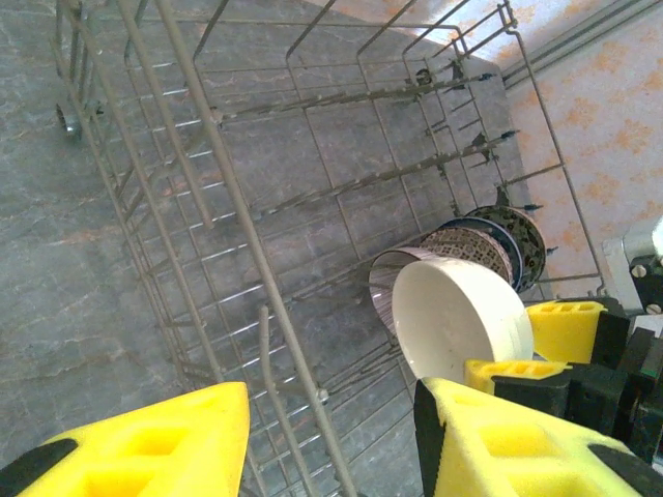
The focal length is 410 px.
How broad is the bowl at column 459, row 313 in cm?
=> About 6.8 centimeters.
Could you estimate how far the dish rack at column 277, row 142 is from the camera in cm?
=> About 46.6 centimeters.
For this image, determine the depth of the bowl at column 459, row 313. [cm]
=> About 25.9 centimeters.
